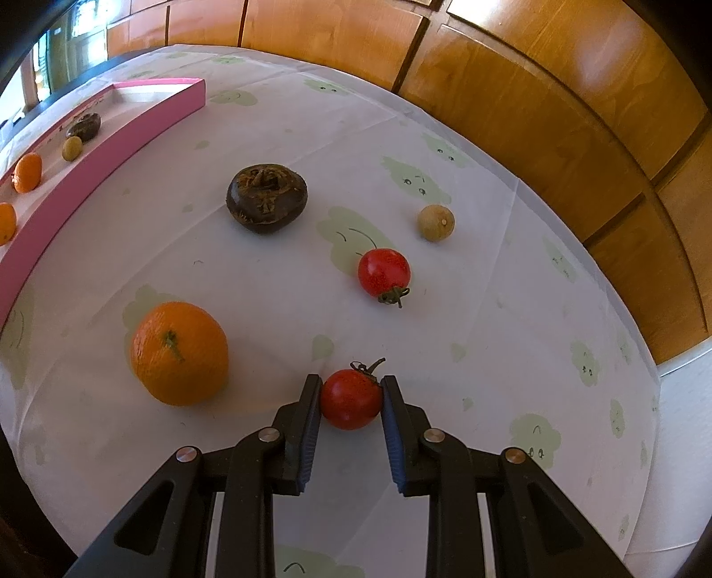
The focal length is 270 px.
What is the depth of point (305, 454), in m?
0.075
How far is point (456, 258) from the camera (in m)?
0.185
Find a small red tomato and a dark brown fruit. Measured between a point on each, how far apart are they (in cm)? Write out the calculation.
Small red tomato: pixel (384, 270), depth: about 13.7 cm
Dark brown fruit: pixel (265, 195), depth: about 13.2 cm
Offset across the image: about 7.4 cm
Depth offset = 13.7 - 13.2 = 0.5 cm
Total distance = sqrt(offset across the image^2 + depth offset^2) = sqrt(7.4^2 + 0.5^2) = 7.4 cm
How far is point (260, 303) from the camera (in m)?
0.131
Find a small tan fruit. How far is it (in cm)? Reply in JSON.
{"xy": [436, 221], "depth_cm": 16.9}
